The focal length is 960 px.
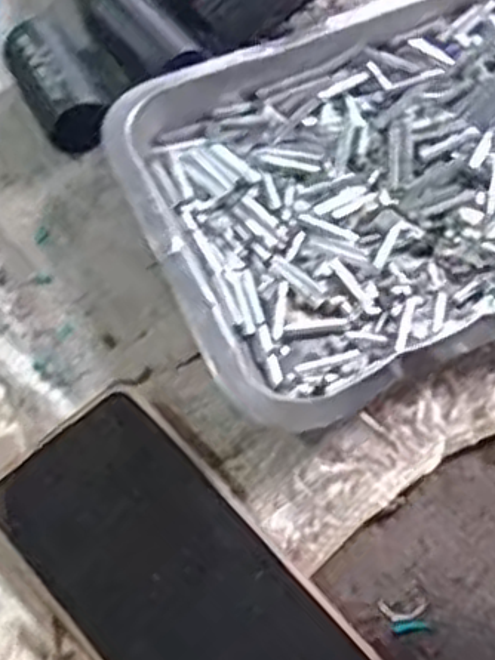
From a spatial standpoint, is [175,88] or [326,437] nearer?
[326,437]

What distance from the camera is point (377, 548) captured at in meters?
0.36

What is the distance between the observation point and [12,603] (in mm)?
347

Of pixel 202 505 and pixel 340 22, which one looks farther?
pixel 340 22

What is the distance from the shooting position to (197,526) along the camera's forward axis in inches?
13.89

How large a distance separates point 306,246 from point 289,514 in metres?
0.12

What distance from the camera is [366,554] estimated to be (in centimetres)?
35.9

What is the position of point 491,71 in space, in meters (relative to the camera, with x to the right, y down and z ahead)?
(0.112, -0.119, 0.444)

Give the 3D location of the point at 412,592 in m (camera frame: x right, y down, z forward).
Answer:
(0.060, 0.097, 0.352)

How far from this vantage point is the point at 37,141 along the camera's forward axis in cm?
46.1

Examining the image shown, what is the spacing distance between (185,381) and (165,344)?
0.068ft

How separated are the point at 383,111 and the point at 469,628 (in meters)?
0.23

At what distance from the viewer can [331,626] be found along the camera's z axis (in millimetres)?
338

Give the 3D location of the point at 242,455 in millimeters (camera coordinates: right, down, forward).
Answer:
(-2, 50, 377)

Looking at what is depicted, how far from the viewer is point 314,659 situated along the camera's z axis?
1.102ft

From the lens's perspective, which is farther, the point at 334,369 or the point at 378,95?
the point at 378,95

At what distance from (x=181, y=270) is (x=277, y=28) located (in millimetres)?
156

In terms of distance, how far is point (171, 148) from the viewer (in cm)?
43.2

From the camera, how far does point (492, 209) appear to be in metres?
0.42

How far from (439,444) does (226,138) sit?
16.8 centimetres

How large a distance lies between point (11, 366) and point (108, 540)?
95mm
